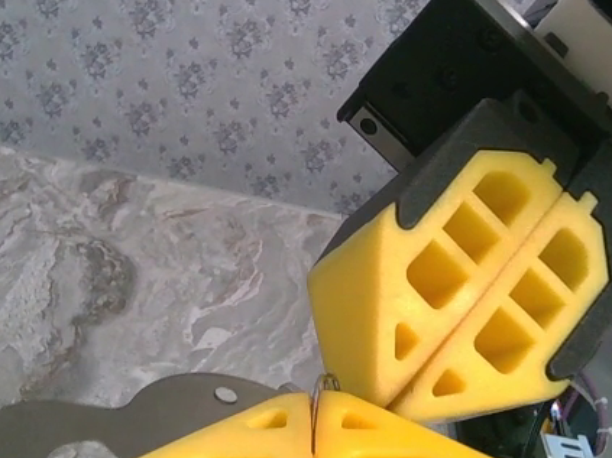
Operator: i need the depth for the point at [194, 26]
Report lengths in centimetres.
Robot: 65.6
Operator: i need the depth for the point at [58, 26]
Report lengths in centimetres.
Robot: 66.8
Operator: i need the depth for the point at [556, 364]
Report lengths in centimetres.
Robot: 11.2
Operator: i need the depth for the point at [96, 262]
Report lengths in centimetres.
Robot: 54.0
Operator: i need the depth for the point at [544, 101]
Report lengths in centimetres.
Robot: 13.2
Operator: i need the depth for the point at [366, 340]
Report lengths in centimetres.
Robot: 10.6
